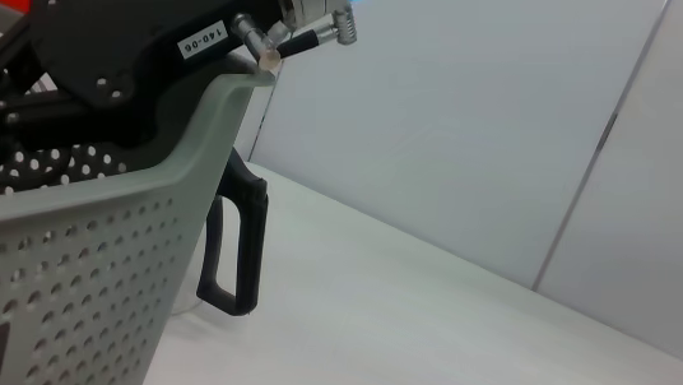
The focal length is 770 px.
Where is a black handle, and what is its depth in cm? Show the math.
Location: (242, 186)
Endpoints: (225, 311), (245, 165)
Apparent size = sqrt((245 - 225)**2 + (311 - 165)**2) = 147 px
Actual size ~ 9.9 cm
Distance = focal length * actual size / apparent size = 770 * 9.9 / 147 = 51.9 cm
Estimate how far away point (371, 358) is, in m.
0.574
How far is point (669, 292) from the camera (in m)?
0.855
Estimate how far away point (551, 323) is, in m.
0.810
